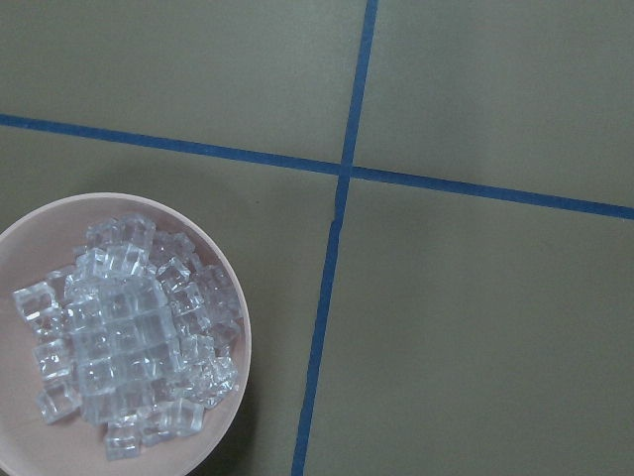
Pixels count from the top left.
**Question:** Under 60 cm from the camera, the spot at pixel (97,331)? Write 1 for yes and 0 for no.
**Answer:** 1

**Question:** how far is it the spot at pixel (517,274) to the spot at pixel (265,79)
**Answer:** Approx. 27.9 cm

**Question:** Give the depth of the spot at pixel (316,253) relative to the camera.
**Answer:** Approx. 39.9 cm

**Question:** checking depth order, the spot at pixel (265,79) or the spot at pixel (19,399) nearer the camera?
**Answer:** The spot at pixel (19,399)

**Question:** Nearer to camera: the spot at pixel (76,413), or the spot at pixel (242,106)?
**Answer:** The spot at pixel (76,413)

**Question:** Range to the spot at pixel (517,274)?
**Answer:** Approx. 39.4 cm

